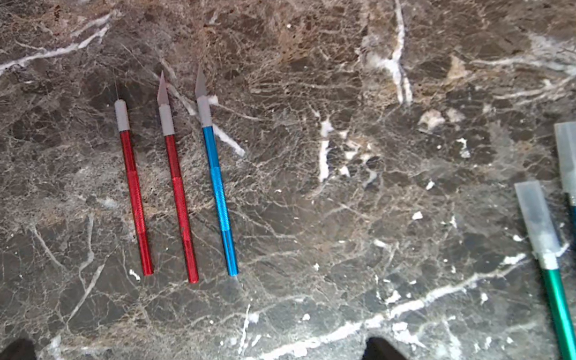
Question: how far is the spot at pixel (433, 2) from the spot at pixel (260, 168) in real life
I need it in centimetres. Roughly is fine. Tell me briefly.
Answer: Straight line: 16 cm.

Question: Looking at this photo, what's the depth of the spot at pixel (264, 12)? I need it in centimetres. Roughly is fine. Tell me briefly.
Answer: It's roughly 25 cm from the lens.

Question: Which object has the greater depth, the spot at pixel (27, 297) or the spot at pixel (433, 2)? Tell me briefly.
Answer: The spot at pixel (433, 2) is further.

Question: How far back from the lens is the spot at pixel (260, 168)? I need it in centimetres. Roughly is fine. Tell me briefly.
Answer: Its depth is about 25 cm.

